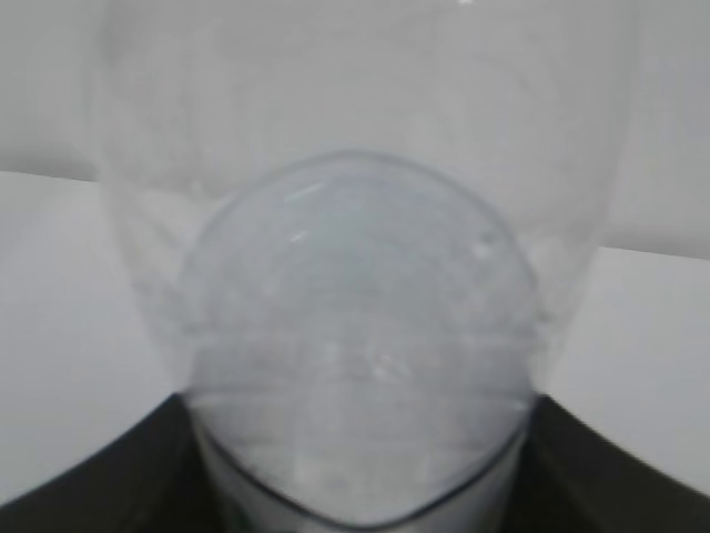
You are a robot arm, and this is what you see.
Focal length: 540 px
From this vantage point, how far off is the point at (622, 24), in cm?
31.9 cm

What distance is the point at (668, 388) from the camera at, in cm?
30.5 cm

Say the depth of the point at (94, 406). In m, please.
0.278 m

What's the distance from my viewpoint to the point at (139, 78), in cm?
38.3 cm

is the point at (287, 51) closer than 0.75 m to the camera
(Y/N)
Y

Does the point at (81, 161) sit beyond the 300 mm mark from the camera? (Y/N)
Y

